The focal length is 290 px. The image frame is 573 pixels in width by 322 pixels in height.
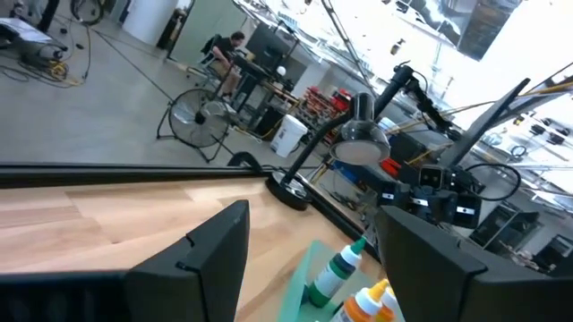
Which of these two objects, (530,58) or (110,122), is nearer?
(110,122)

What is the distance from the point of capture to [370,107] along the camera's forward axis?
66.8cm

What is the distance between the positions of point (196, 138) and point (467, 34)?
3207 mm

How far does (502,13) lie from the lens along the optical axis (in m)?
2.973

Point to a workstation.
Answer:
[226, 55]

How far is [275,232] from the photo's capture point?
0.440 metres

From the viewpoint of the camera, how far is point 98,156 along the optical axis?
5.629 feet

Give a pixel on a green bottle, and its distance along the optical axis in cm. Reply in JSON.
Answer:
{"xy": [333, 270], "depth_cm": 38.3}

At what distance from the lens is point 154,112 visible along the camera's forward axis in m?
2.651

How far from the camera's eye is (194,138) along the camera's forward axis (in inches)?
83.34

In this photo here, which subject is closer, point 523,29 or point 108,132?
point 108,132

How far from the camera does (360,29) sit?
3.884 metres

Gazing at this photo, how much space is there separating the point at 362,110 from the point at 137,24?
4.370 m

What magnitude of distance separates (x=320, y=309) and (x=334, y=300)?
0.086ft

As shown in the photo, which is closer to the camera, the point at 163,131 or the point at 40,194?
the point at 40,194

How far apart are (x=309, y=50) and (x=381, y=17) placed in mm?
1031

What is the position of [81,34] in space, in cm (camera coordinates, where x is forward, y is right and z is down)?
(315.3, -227.7, -142.4)

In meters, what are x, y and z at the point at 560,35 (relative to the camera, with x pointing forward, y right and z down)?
(2.840, 2.676, -1.269)

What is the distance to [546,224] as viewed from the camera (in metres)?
3.109
